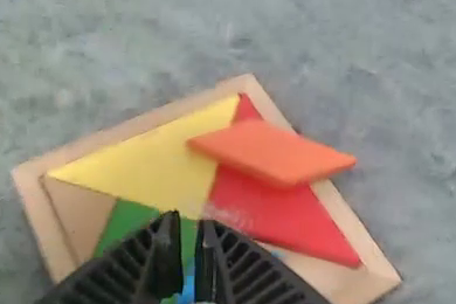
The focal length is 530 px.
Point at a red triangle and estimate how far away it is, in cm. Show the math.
Position in the image: (289, 219)
Edges: (211, 193), (338, 229)
Span in the image = sqrt((338 - 211)**2 + (229 - 193)**2) = 132 px
Physical span ~ 5.5 cm
Depth = focal length * physical span / span in the image = 530 * 5.5 / 132 = 22.1 cm
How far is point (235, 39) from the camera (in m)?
0.275
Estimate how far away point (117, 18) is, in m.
0.276
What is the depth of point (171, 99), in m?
0.252
